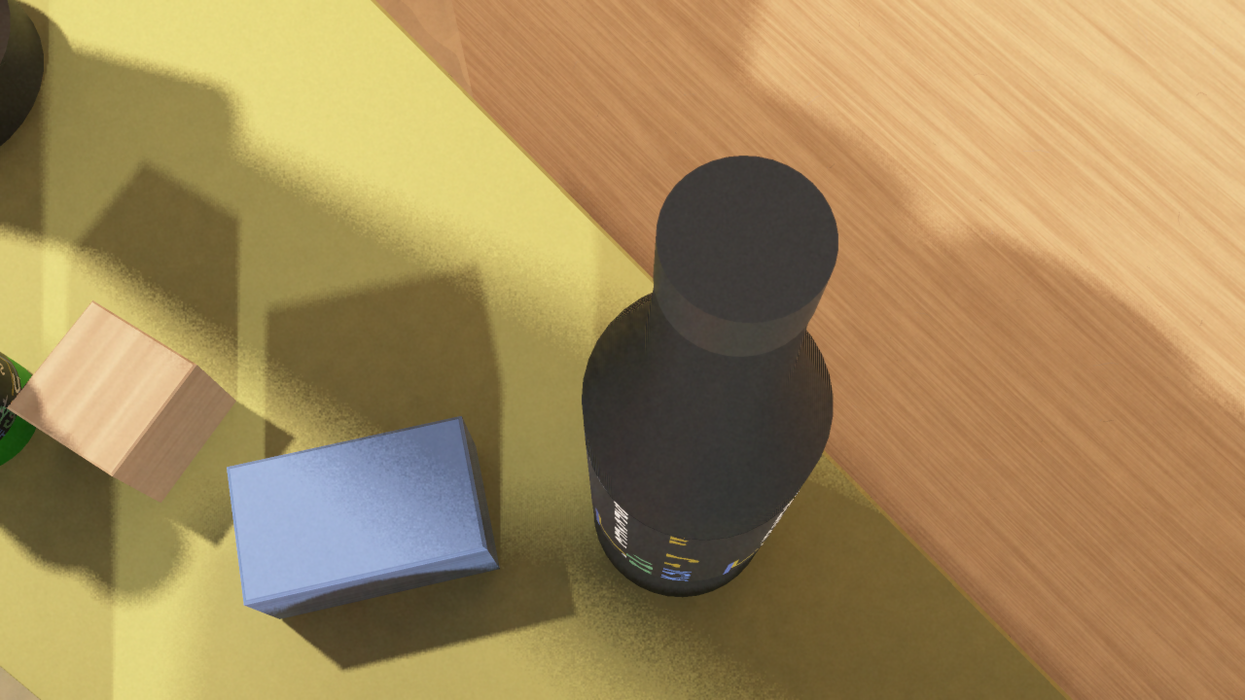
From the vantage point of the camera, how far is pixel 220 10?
0.478 meters

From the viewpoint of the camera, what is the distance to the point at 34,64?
1.500ft

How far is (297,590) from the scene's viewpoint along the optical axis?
0.363m

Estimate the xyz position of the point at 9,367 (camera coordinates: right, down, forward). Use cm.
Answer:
(-21.0, 0.6, 40.7)

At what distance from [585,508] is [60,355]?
0.180 m

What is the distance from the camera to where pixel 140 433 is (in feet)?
1.237

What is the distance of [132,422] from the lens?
0.378 meters

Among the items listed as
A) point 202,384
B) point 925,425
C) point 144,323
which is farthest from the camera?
point 925,425

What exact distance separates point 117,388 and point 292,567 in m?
0.084

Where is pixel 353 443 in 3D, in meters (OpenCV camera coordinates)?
(-0.085, 0.030, 0.377)

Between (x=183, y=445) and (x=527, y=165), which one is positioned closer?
(x=183, y=445)

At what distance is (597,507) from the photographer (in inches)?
13.56

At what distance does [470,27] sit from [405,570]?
1.976 ft

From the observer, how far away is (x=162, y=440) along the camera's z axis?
0.391m

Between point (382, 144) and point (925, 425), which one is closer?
point (382, 144)

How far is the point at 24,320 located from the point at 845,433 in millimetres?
559

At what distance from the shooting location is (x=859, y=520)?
412 millimetres
